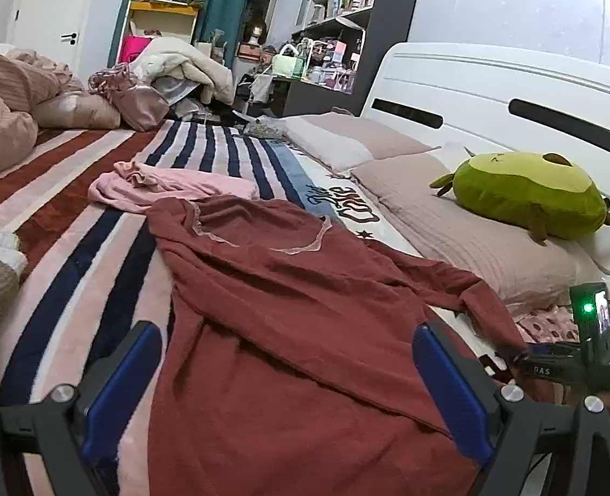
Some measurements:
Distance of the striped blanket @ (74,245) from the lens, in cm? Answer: 34.8 centimeters.
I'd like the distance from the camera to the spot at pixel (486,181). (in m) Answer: 0.604 meters.
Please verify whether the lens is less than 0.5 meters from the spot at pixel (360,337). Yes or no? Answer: Yes.
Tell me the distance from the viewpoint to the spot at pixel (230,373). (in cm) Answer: 25.5 centimeters.
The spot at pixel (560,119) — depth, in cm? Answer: 66.7 centimeters.
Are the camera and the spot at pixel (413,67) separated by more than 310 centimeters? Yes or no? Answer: No.
